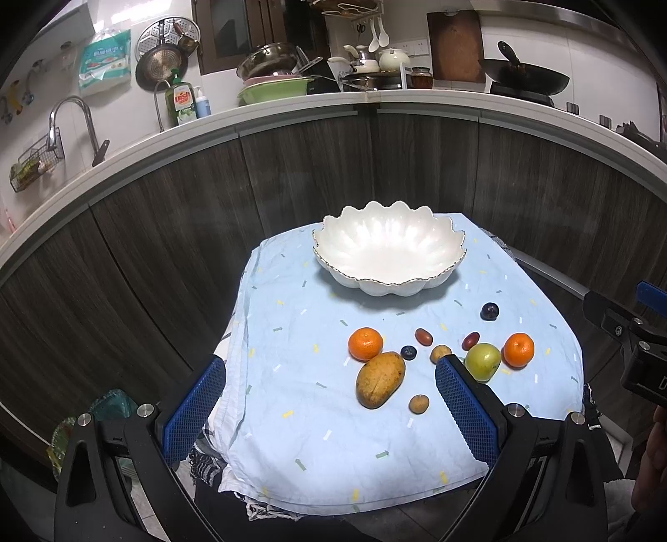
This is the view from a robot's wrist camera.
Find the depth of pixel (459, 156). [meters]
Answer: roughly 0.550 meters
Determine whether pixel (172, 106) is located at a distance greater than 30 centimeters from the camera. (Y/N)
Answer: Y
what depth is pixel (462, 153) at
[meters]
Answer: roughly 0.537 meters
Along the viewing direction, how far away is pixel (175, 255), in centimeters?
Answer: roughly 54.8 centimeters
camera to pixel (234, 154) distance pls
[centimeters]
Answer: roughly 52.8 centimeters
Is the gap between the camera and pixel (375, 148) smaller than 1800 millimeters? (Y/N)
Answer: Y
